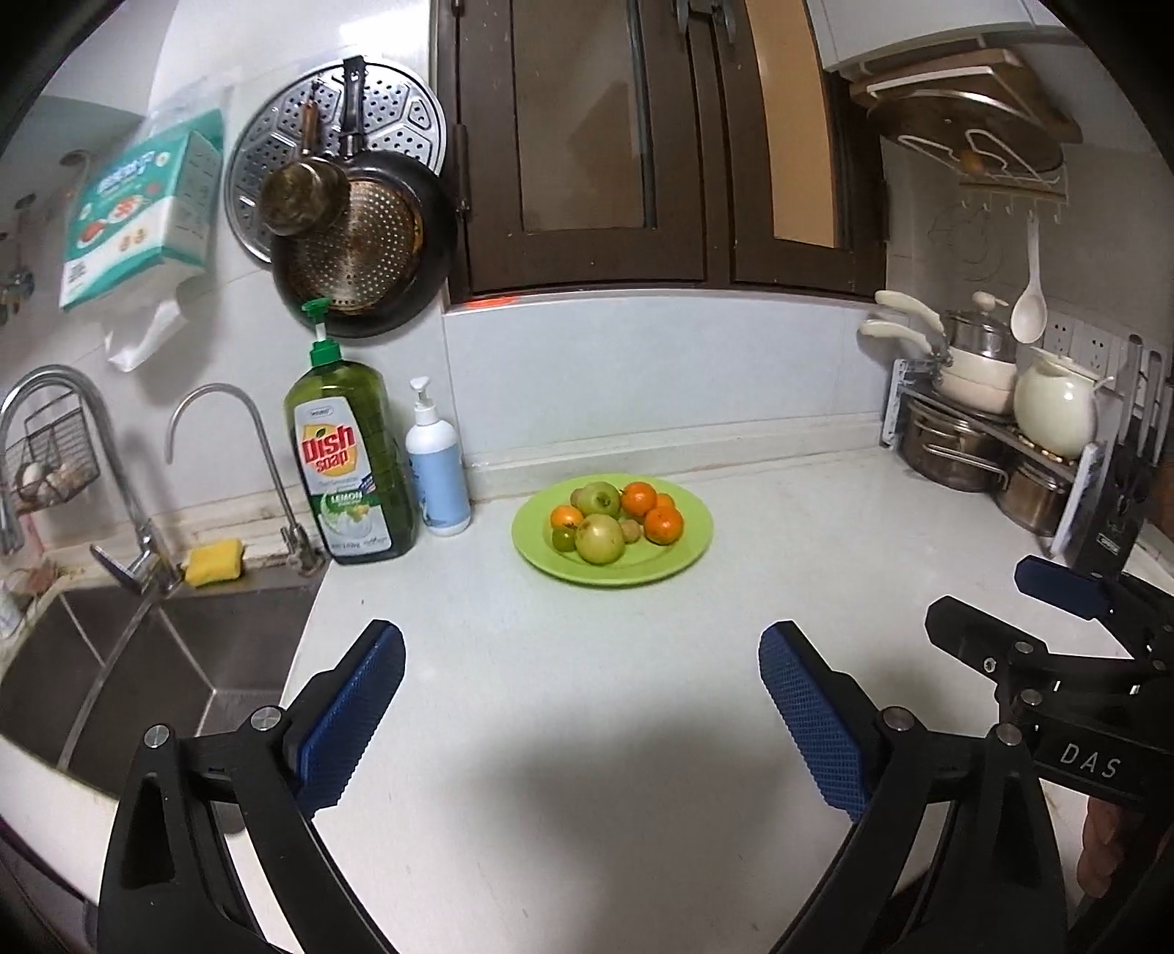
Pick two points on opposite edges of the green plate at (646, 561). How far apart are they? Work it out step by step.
Physical span ≈ 22.1 cm
Edges: (512, 530), (712, 530)
Span in the image = 712 − 512 = 200 px
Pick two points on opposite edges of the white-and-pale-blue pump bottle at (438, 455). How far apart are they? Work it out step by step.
Physical span ≈ 5.8 cm
Edges: (409, 461), (460, 451)
Span in the image = √((460 − 409)² + (461 − 451)²) = 52 px
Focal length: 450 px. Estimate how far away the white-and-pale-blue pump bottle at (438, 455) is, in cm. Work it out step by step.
Distance = focal length × physical span / span in the image = 450 × 5.8 / 52 = 50.2 cm
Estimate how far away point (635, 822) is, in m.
0.226
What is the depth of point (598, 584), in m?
0.437
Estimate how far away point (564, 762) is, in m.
0.269
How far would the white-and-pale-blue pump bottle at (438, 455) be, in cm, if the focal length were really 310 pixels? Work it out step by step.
Distance = focal length × physical span / span in the image = 310 × 5.8 / 52 = 34.6 cm
